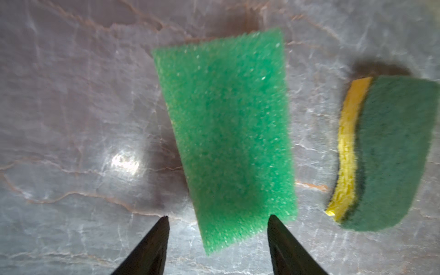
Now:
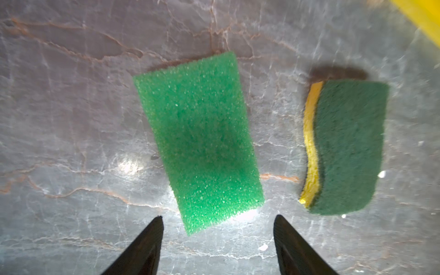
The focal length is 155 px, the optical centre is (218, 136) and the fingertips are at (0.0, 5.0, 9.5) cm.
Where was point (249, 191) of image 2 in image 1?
[281, 203]
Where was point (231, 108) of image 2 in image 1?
[271, 101]
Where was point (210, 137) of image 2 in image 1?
[243, 136]
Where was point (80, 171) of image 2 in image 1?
[74, 171]
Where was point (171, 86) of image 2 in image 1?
[201, 68]
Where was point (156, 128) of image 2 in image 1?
[178, 120]
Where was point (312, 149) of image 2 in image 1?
[348, 155]
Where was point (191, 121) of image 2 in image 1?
[221, 114]
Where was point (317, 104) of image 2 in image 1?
[364, 103]
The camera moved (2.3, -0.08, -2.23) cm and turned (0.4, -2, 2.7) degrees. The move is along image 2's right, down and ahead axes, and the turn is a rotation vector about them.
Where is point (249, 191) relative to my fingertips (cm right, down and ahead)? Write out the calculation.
In image 1: (281, 203)
Lens distortion: small
With the camera's turn undone = (281, 203) rotated by (-0.4, 2, -2.7) degrees = (291, 202)
Parallax in x = 291 - 249 = 42 px
Pixels from centre = 291 - 218 = 73 px
Depth = (focal length · move right - pixels from centre · move ahead) / parallax = (155 · 2.3 - 73 · (-2.23)) / 42 = (356.5 - (-162.79)) / 42 = 519.29 / 42 = 12.4 cm
Right of the camera ≈ 2.5 cm
Down from the camera ≈ 4.2 cm
From the fingertips = (right, down, depth) - fingertips = (2.5, 4.2, 12.4) - (0.0, 5.0, 9.5) = (2.5, -0.8, 2.9) cm
Between the fingers? no
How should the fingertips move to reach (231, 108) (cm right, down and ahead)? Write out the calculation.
In image 1: (271, 101)
Lens distortion: small
With the camera's turn undone = (271, 101) rotated by (-0.4, 2, -2.7) degrees = (275, 99)
Parallax in x = 275 - 231 = 44 px
Pixels from centre = 275 - 218 = 57 px
Depth = (focal length · move right - pixels from centre · move ahead) / parallax = (155 · 2.3 - 57 · (-2.23)) / 44 = (356.5 - (-127.11)) / 44 = 483.61 / 44 = 11.0 cm
Right of the camera = (x - centre x) · depth / focal length = (231 - 218) · 11.0 / 155 = 0.9 cm
Down from the camera = (y - centre y) · depth / focal length = (108 - 136) · 11.0 / 155 = -2.0 cm
From the fingertips = (right, down, depth) - fingertips = (0.9, -2.0, 11.0) - (0.0, 5.0, 9.5) = (0.9, -7.0, 1.5) cm
Between the fingers? no
